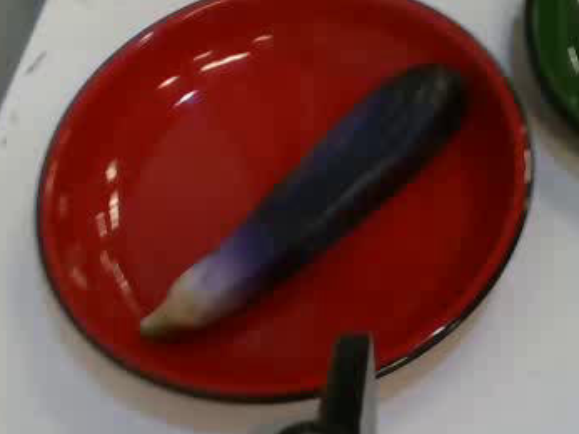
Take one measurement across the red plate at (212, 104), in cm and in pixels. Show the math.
True size ≈ 24.3 cm
Edge pixels: (44, 260), (522, 117)
Apparent size = √((522 - 44)² + (260 - 117)²) = 499 px
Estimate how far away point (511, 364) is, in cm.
47.2
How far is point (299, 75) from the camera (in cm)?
56.7
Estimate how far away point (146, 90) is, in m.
0.558
